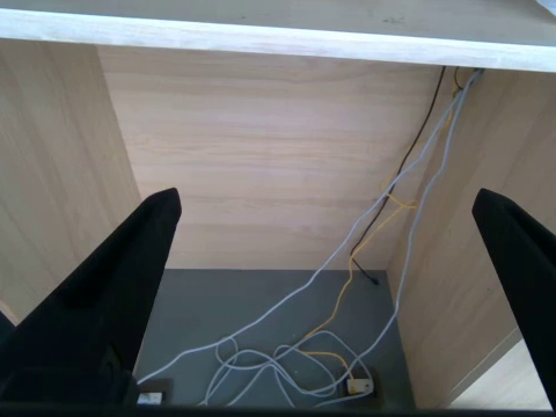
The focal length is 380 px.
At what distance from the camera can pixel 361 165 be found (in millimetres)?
1008

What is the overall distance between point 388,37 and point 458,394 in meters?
0.856

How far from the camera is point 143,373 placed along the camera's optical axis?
1111 mm

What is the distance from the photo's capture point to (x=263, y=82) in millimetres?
850

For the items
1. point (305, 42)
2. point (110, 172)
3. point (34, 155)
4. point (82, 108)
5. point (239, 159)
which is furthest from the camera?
point (239, 159)

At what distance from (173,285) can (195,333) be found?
18.3 cm

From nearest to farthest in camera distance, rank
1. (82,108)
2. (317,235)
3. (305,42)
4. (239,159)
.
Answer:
1. (305,42)
2. (82,108)
3. (239,159)
4. (317,235)

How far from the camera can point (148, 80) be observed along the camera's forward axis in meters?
0.845

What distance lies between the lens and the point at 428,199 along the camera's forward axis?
1.001 meters

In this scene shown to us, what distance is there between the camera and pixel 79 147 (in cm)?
74.4

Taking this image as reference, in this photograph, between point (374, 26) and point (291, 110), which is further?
point (291, 110)

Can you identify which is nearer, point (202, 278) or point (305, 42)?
point (305, 42)

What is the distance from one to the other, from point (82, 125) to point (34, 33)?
0.551 metres

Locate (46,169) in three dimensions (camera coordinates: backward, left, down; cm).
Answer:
(-65.5, 37.3, -6.2)

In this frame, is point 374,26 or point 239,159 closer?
point 374,26

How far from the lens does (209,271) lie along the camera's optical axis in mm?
1311

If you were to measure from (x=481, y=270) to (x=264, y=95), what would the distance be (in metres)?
0.589

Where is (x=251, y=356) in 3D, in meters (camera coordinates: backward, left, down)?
(-1.131, 0.074, 0.434)

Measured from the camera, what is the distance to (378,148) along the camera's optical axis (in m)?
0.970

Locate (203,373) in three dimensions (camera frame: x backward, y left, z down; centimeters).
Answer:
(-109.9, 20.9, 46.8)

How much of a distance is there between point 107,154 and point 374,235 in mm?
773

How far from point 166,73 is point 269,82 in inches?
8.49

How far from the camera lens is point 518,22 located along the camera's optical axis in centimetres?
27.8
